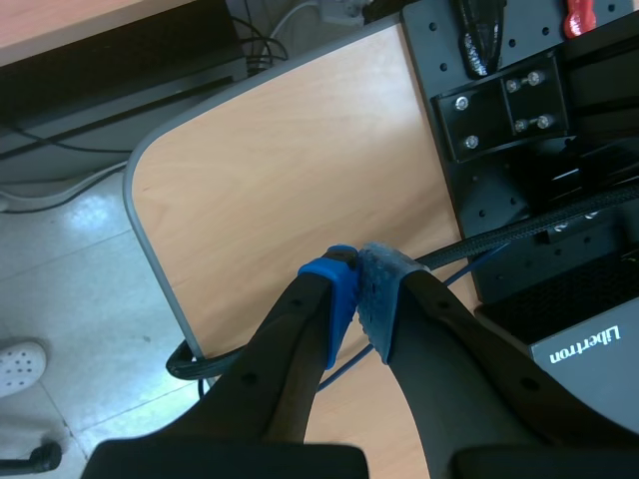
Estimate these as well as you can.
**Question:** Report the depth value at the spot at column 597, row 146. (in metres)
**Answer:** 0.264 metres

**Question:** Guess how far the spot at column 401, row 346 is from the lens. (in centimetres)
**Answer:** 10.5 centimetres

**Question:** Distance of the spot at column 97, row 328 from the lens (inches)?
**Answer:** 37.9 inches

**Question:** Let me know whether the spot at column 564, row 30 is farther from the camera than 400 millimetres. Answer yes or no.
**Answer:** no

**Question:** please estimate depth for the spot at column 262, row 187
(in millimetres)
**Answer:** 296 millimetres

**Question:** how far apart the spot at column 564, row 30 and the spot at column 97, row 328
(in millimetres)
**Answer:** 1062 millimetres

